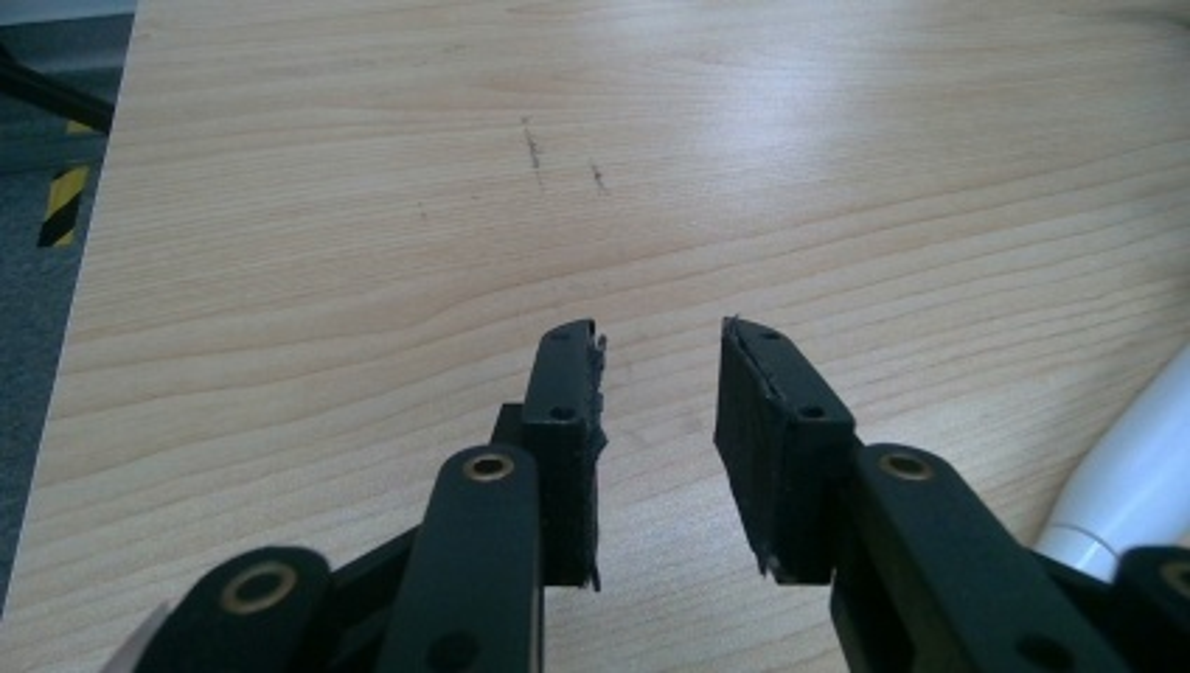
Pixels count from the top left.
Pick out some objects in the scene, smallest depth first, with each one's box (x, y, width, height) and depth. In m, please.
white plastic bottle: [1036, 345, 154, 235], 0.155 m
yellow black striped tape: [36, 121, 54, 126], 0.993 m

